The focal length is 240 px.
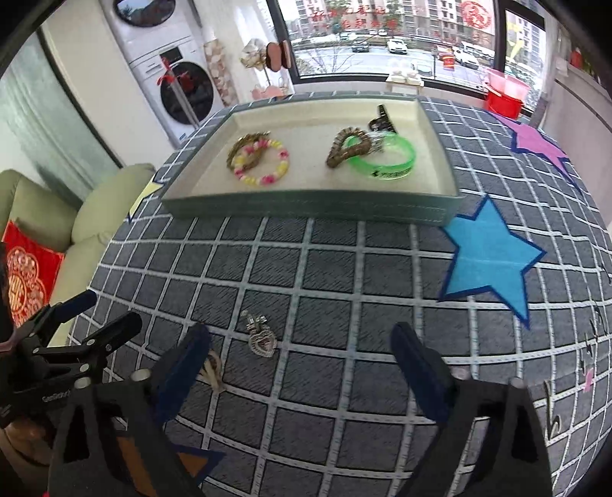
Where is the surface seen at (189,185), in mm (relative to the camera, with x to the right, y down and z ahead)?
(-138, -95, 263)

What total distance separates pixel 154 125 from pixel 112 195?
549 millimetres

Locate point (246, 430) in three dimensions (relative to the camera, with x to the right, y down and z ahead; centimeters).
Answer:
(-3.5, 11.0, 12.1)

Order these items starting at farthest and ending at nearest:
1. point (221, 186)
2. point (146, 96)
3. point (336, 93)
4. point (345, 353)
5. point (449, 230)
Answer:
point (146, 96) > point (336, 93) > point (221, 186) > point (449, 230) > point (345, 353)

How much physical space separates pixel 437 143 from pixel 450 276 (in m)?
0.142

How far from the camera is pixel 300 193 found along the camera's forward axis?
0.570 ft

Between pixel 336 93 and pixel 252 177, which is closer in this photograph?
pixel 252 177

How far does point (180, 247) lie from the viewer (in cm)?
21.9

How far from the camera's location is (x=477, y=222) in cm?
16.3

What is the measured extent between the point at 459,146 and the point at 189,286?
0.341 metres

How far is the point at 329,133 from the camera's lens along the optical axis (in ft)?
0.871

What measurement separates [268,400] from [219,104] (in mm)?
1955

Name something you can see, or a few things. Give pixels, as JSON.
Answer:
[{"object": "gold-brown chain bracelet", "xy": [234, 152]}, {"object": "brown coiled hair tie", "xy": [346, 147]}]

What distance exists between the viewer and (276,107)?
0.982ft

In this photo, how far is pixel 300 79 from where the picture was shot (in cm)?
156.4

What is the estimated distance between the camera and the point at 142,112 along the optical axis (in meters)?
0.708

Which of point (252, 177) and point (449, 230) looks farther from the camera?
point (252, 177)

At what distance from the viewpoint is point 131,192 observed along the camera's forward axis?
491 mm
